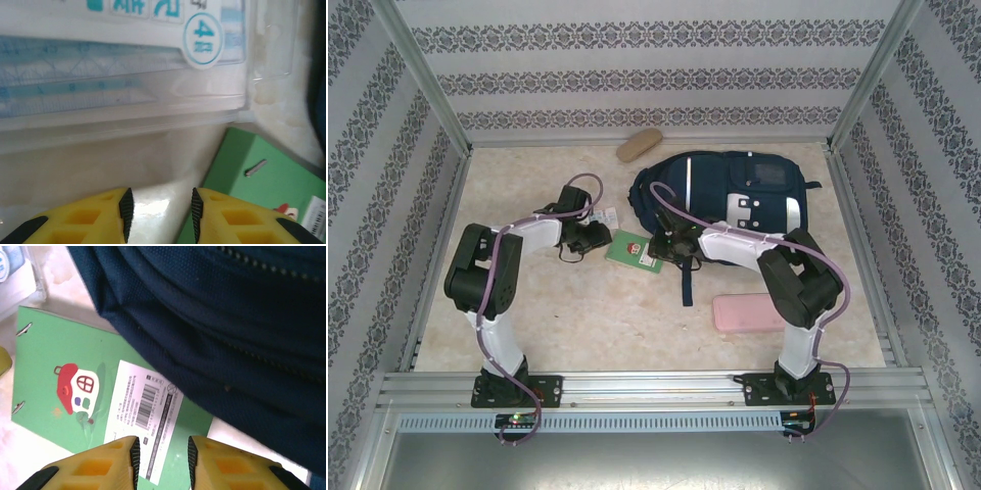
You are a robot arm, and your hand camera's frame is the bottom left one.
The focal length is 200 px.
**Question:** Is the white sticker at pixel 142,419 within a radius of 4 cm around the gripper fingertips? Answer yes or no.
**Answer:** yes

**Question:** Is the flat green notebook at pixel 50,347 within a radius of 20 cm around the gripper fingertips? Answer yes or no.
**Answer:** yes

